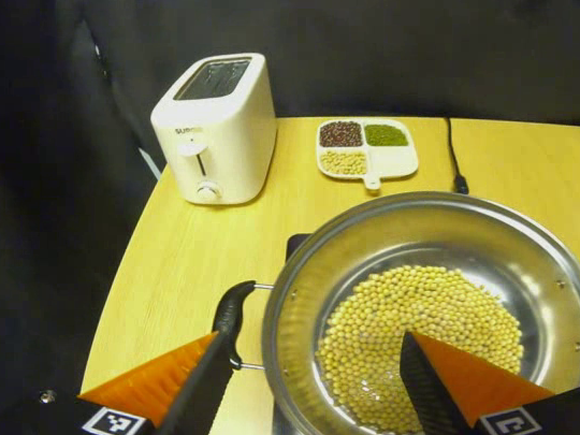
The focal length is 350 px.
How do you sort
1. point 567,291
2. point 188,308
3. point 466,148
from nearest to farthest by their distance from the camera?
1. point 567,291
2. point 188,308
3. point 466,148

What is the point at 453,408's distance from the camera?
0.075 m

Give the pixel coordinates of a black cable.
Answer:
(453,158)

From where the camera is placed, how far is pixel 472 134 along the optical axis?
540mm

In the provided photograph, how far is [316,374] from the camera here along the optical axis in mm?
255

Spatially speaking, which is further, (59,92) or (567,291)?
(59,92)

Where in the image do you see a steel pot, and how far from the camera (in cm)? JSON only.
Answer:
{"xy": [540, 254], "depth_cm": 25.1}

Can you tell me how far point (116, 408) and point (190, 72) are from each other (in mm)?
500

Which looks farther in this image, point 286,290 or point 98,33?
point 98,33

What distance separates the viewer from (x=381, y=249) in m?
0.311

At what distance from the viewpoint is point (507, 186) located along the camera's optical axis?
1.475ft

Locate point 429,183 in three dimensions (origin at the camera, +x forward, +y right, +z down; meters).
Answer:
(0.471, 0.203, -0.056)

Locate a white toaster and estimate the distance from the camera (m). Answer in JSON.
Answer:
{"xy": [215, 131], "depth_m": 0.375}

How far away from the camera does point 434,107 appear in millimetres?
552

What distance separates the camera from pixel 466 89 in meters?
0.505

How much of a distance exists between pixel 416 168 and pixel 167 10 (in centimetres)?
50.4

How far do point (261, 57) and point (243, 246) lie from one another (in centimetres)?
31.6

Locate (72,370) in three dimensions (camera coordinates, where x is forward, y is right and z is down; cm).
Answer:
(51.6, -43.5, 34.7)

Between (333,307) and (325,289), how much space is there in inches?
0.81

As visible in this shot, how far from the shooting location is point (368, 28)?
0.446m

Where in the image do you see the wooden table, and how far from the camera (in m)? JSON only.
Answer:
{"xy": [563, 167], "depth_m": 0.465}
